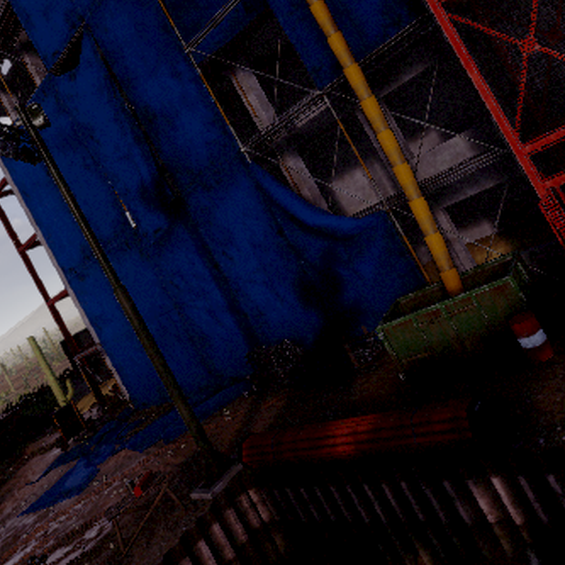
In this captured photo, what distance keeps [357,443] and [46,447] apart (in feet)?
93.3

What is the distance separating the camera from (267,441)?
14.2m

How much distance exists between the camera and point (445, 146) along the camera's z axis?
15.9 meters

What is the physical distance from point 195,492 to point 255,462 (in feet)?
6.48

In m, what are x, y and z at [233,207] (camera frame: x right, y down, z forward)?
(-1.80, -2.84, 19.82)

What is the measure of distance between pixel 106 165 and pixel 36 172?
660cm

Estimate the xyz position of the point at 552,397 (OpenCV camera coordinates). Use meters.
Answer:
(4.90, 2.01, 10.25)

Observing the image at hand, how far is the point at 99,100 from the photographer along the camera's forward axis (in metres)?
21.6

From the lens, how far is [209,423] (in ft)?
69.4

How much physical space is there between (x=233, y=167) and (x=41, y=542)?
13.5m

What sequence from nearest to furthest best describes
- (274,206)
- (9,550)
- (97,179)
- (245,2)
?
(245,2) < (274,206) < (9,550) < (97,179)

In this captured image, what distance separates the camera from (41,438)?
3876cm

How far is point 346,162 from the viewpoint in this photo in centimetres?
2293

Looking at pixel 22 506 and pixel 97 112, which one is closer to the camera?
pixel 97 112

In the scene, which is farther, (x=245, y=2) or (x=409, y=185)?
(x=245, y=2)

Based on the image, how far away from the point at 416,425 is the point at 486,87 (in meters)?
7.39

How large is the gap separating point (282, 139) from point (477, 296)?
32.6 feet

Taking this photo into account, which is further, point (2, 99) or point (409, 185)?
point (2, 99)

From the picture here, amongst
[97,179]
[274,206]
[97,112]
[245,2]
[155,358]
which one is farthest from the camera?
[97,179]

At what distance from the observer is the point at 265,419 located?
18058mm

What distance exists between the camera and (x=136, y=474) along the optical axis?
2036 centimetres

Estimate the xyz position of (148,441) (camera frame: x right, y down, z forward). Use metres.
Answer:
(-5.32, 6.10, 23.27)

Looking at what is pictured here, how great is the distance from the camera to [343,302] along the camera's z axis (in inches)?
723
